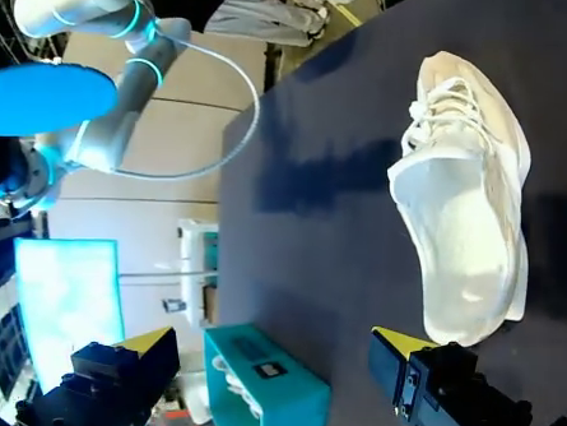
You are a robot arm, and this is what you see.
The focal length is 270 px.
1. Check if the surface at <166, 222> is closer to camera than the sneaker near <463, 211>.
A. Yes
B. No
B
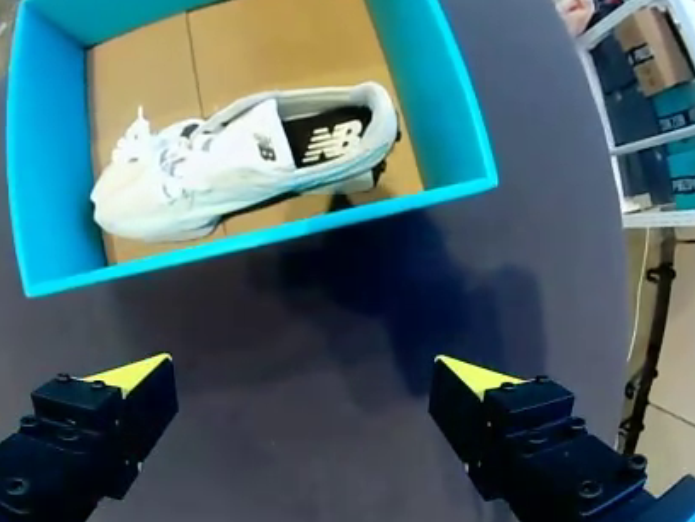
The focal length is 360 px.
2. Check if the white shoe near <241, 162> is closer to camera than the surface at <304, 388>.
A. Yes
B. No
A
